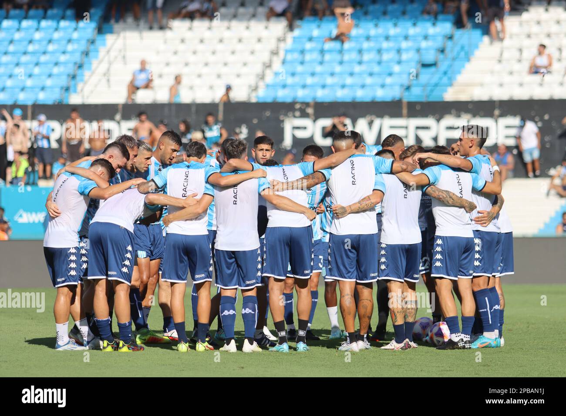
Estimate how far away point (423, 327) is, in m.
10.070
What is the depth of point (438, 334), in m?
9.555
